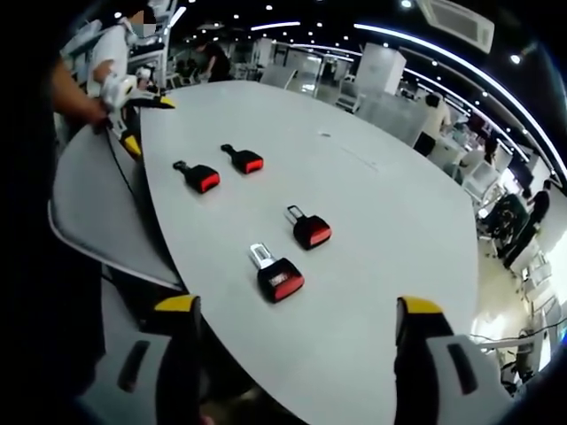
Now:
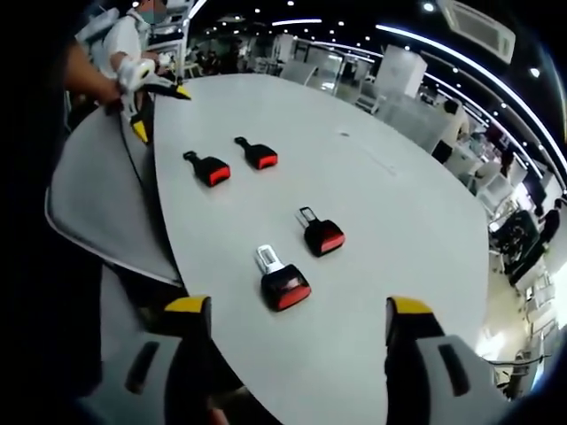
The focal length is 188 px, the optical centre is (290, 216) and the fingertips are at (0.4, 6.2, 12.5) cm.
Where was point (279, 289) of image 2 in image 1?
[275, 281]
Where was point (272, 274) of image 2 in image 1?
[266, 269]
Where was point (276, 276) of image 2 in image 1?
[271, 270]
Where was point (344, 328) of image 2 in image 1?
[339, 315]
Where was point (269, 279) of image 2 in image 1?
[264, 273]
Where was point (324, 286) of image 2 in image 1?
[316, 276]
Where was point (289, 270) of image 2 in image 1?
[282, 263]
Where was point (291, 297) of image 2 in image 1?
[286, 288]
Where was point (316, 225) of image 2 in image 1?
[304, 221]
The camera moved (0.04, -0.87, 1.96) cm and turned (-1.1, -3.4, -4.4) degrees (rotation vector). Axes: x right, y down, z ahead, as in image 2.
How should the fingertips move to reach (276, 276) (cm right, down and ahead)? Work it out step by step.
Match in image 1: (271, 270)
Lens distortion: too large to triangulate
Estimated depth: about 21.4 cm
Right of the camera: about -1.6 cm
Down from the camera: about 7.2 cm
From the fingertips = (right, down, depth) - fingertips = (-1.6, 7.2, 21.4) - (0.4, 6.2, 12.5) = (-2.0, 1.0, 8.9) cm
Between the fingers? no
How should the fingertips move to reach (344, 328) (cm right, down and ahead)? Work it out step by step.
Match in image 1: (339, 315)
Lens distortion: too large to triangulate
Estimated depth: about 20.1 cm
Right of the camera: about 6.9 cm
Down from the camera: about 14.4 cm
From the fingertips = (right, down, depth) - fingertips = (6.9, 14.4, 20.1) - (0.4, 6.2, 12.5) = (6.5, 8.2, 7.6) cm
Between the fingers? no
